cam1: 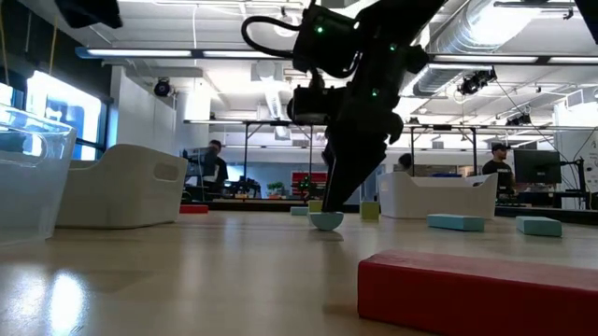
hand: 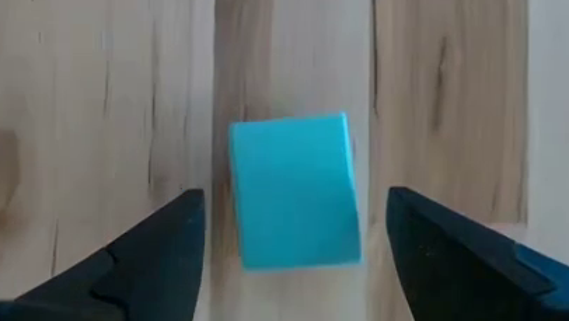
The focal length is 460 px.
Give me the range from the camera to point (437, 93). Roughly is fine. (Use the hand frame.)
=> 13 centimetres
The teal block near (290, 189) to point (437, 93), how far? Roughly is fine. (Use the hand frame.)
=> 5 centimetres
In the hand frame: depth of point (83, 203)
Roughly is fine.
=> 14 centimetres
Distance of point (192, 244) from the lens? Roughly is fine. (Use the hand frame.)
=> 9 centimetres
